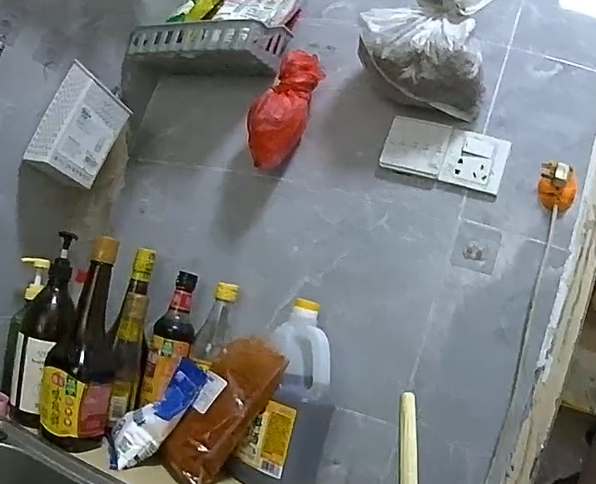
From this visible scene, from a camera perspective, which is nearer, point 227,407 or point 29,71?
point 227,407

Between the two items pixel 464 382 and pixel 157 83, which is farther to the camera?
pixel 157 83

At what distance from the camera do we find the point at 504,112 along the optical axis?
2.273 ft

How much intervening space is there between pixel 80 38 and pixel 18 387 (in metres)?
0.518

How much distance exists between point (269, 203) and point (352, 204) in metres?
0.129

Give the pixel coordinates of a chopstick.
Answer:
(408,451)

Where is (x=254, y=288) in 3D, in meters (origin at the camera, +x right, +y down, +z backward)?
(-0.065, 0.067, -0.760)

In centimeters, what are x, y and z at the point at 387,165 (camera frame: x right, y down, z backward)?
(12.2, -11.2, -72.4)

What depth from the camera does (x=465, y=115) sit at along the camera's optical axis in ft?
2.274

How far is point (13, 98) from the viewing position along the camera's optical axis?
0.641 meters

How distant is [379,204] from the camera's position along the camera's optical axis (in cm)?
72.2

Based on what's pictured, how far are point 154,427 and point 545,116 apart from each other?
0.679 m

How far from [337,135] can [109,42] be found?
0.420 meters

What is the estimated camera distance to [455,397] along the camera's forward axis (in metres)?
0.633

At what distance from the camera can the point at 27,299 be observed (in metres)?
0.716

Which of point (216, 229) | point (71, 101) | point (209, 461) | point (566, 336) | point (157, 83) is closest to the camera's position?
point (209, 461)

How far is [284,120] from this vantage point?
0.718 meters

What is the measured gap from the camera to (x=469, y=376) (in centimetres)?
63.4
